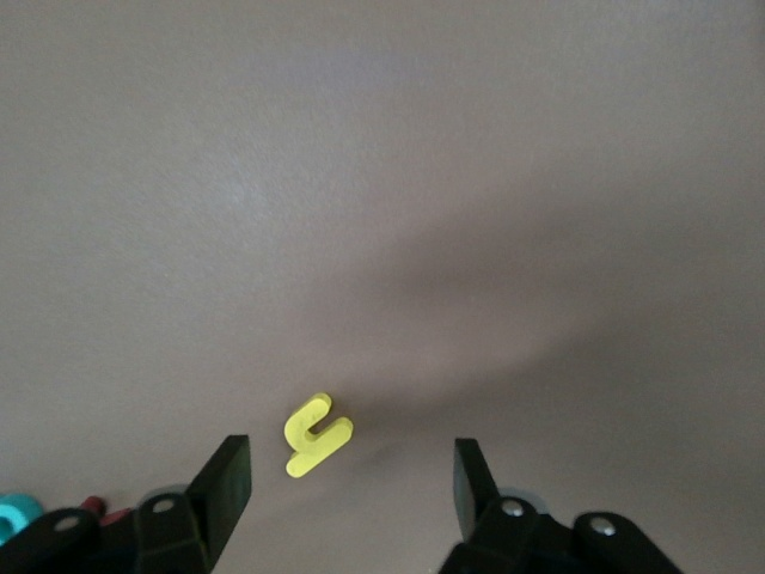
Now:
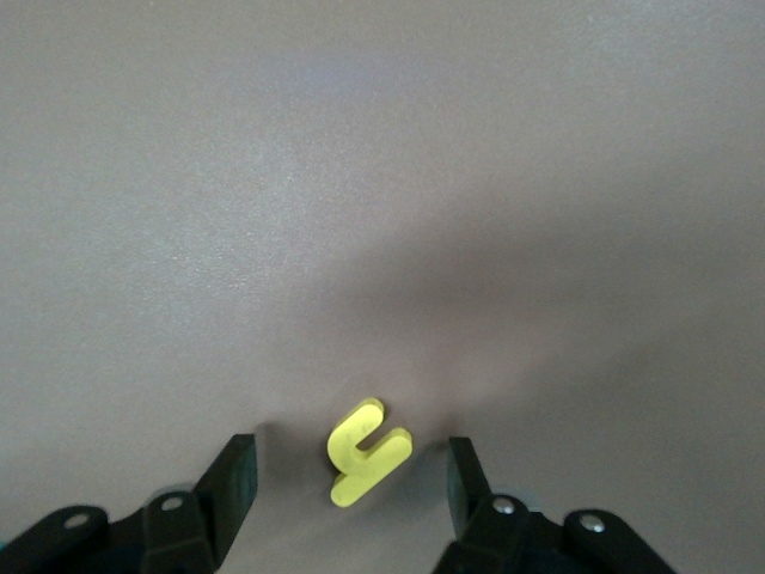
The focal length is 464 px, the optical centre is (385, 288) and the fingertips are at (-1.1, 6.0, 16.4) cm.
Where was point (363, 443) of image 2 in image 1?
[313, 428]
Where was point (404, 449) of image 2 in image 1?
[345, 434]
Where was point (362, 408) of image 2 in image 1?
[313, 401]
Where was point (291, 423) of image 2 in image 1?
[257, 411]
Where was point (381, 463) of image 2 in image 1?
[327, 444]
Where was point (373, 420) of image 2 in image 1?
[321, 411]
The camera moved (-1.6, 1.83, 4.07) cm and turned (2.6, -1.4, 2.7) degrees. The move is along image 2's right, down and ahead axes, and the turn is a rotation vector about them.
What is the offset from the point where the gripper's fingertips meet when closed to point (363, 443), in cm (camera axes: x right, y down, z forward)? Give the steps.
Match in image 1: (313, 428)
Lens distortion: small
Corrected for the turn = (313, 428) rotated by (-2.6, 1.4, -2.7) degrees = (331, 454)
Shift in x = 331 − 363 = -32 px
Pixels from centre = 331 − 385 = -54 px
Depth = (focal length × move right − pixels from centre × move ahead) ÷ shift = (464 × (-1.6) − (-54) × 4.07) ÷ (-32) = (-742.4 − (-219.78)) ÷ (-32) = -522.62 ÷ (-32) = 16.3 cm
Right of the camera = (x − centre x) × depth ÷ focal length = (363 − 385) × 16.3 ÷ 464 = -0.8 cm
Down from the camera = (y − centre y) × depth ÷ focal length = (443 − 288) × 16.3 ÷ 464 = 5.4 cm
Offset = (right, down, depth) − fingertips = (-0.8, 5.4, 16.3) − (-1.1, 6.0, 16.4) = (0.3, -0.6, -0.1) cm
Between the fingers? yes
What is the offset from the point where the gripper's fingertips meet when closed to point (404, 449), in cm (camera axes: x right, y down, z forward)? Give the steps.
Match in image 1: (345, 434)
Lens distortion: small
Corrected for the turn = (345, 434) rotated by (-2.6, 1.4, -2.7) degrees = (363, 459)
Shift in x = 363 − 404 = -41 px
Pixels from centre = 363 − 385 = -22 px
Depth = (focal length × move right − pixels from centre × move ahead) ÷ shift = (464 × (-1.6) − (-22) × 4.07) ÷ (-41) = (-742.4 − (-89.54)) ÷ (-41) = -652.86 ÷ (-41) = 15.9 cm
Right of the camera = (x − centre x) × depth ÷ focal length = (404 − 385) × 15.9 ÷ 464 = 0.7 cm
Down from the camera = (y − centre y) × depth ÷ focal length = (449 − 288) × 15.9 ÷ 464 = 5.5 cm
Offset = (right, down, depth) − fingertips = (0.7, 5.5, 15.9) − (-1.1, 6.0, 16.4) = (1.8, -0.5, -0.5) cm
Between the fingers? yes
